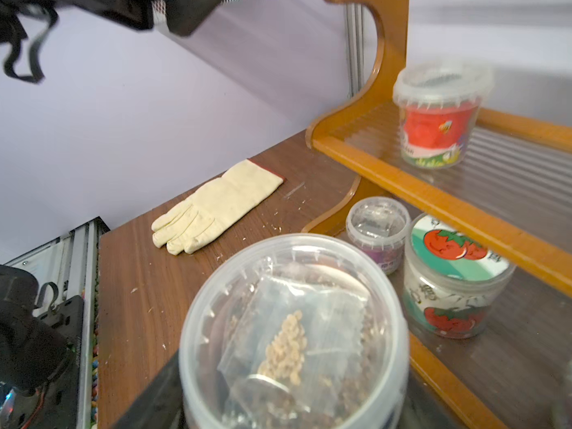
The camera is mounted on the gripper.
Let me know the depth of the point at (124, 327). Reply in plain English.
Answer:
385 millimeters, roughly.
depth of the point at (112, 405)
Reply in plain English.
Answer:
Its depth is about 314 millimeters.
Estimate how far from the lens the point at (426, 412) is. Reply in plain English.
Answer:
I'd estimate 64 millimeters.
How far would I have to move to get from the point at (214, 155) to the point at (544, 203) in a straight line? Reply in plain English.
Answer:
Roughly 595 millimeters.
